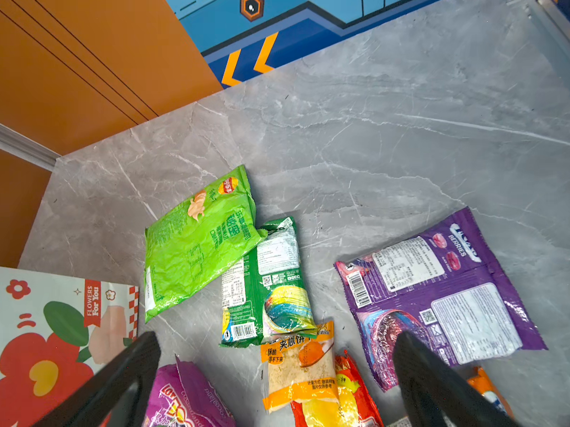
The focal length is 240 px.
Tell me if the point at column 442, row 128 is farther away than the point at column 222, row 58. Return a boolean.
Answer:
False
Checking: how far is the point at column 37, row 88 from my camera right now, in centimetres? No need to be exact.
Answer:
Somewhere near 52 cm.
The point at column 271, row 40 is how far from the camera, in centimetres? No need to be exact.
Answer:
Its depth is about 48 cm.
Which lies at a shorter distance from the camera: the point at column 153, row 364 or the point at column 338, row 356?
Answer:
It's the point at column 153, row 364.
